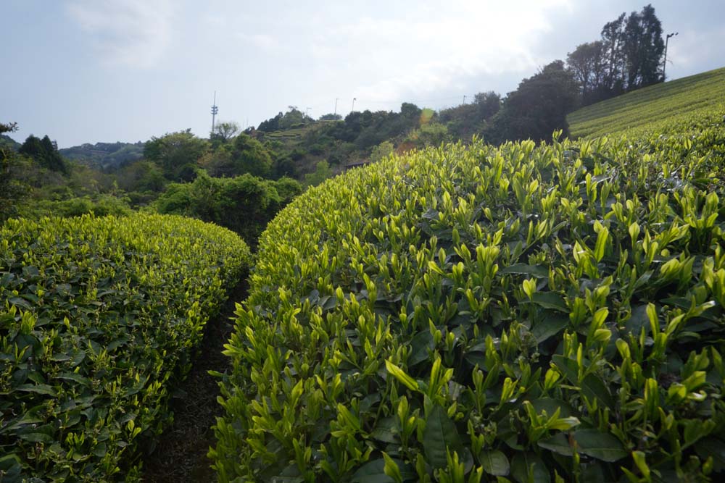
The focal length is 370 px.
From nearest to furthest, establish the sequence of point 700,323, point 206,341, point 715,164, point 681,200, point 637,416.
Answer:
point 637,416 → point 700,323 → point 681,200 → point 715,164 → point 206,341

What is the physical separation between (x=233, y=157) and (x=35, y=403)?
37.2 m

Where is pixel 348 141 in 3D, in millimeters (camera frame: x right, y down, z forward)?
(-1773, -12544, 45969)

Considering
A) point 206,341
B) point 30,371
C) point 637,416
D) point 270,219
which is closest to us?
point 637,416

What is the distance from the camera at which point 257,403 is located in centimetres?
159

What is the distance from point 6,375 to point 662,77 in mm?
56272

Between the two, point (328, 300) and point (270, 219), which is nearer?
point (328, 300)

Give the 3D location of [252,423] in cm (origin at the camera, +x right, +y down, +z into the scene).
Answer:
(-51, 86, 172)

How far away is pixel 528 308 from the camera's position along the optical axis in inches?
67.8

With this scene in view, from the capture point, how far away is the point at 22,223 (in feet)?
15.0

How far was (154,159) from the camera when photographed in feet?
154

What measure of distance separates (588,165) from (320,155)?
136 ft

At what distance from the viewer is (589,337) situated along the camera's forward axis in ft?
4.60

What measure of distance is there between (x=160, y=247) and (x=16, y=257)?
1536mm

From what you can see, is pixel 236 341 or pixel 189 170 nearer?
pixel 236 341

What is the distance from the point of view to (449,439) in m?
1.22

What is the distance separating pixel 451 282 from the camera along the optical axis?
2.02 meters

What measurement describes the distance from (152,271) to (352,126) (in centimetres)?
4737

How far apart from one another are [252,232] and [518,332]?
12.6m

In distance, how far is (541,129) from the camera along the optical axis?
23.9m

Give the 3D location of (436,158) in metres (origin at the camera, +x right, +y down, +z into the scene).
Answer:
(0.92, -1.02, 4.52)

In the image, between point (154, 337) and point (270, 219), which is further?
point (270, 219)

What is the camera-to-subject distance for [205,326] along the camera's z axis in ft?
15.9
